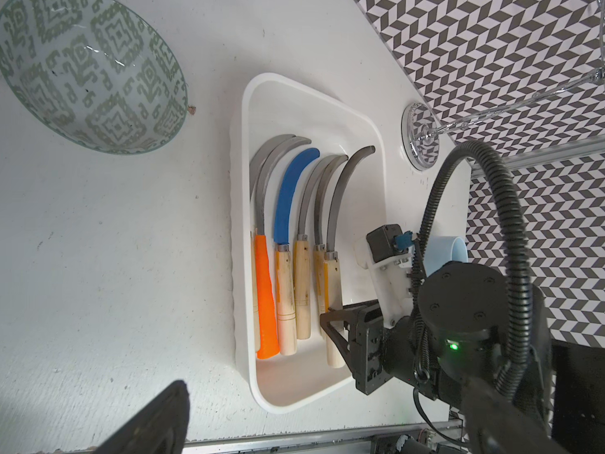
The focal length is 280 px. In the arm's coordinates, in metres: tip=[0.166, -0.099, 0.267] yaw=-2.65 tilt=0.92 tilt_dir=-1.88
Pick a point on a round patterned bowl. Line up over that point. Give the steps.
Round patterned bowl: pixel (90, 68)
Going straight down, the gripper lands at: (136, 303)
Gap right in the image: about -0.052 m
Gap up in the image: about 0.203 m
Image right, in the arm's axes = (cos(yaw), sin(yaw)) = (cos(-2.65), sin(-2.65)) = (-0.882, -0.472)
Image up, in the arm's axes = (-sin(yaw), cos(yaw)) = (0.472, -0.882)
Move = gap right * image right + gap up * image up = -0.052 * (-0.882, -0.472) + 0.203 * (0.472, -0.882) = (0.142, -0.155) m
Target = tip + move = (0.166, -0.099) + (0.142, -0.155) = (0.308, -0.254) m
Distance to move = sqrt(0.142^2 + (-0.155)^2) = 0.210 m
Lined up before the move (within 0.02 m)? 0.210 >= 0.02, so no
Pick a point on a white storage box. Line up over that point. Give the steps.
White storage box: pixel (300, 102)
Going straight down, the gripper lands at: (136, 303)
Gap right in the image: about 0.158 m
Gap up in the image: about 0.231 m
Image right, in the arm's axes = (cos(yaw), sin(yaw)) = (cos(-2.65), sin(-2.65)) = (-0.882, -0.472)
Image up, in the arm's axes = (-sin(yaw), cos(yaw)) = (0.472, -0.882)
Move = gap right * image right + gap up * image up = 0.158 * (-0.882, -0.472) + 0.231 * (0.472, -0.882) = (-0.030, -0.278) m
Target = tip + move = (0.166, -0.099) + (-0.030, -0.278) = (0.136, -0.377) m
Distance to move = sqrt((-0.030)^2 + (-0.278)^2) = 0.280 m
Lined up before the move (within 0.02 m)? 0.280 >= 0.02, so no
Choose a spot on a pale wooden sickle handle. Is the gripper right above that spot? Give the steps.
Pale wooden sickle handle: pixel (333, 286)
Going straight down, the gripper lands at: (136, 303)
Gap right in the image: about 0.229 m
Gap up in the image: about 0.006 m
Image right, in the arm's axes = (cos(yaw), sin(yaw)) = (cos(-2.65), sin(-2.65)) = (-0.882, -0.472)
Image up, in the arm's axes = (-sin(yaw), cos(yaw)) = (0.472, -0.882)
Move = gap right * image right + gap up * image up = 0.229 * (-0.882, -0.472) + 0.006 * (0.472, -0.882) = (-0.199, -0.113) m
Target = tip + move = (0.166, -0.099) + (-0.199, -0.113) = (-0.033, -0.212) m
Distance to move = sqrt((-0.199)^2 + (-0.113)^2) = 0.229 m
Lined up (within 0.02 m)? 0.229 >= 0.02, so no
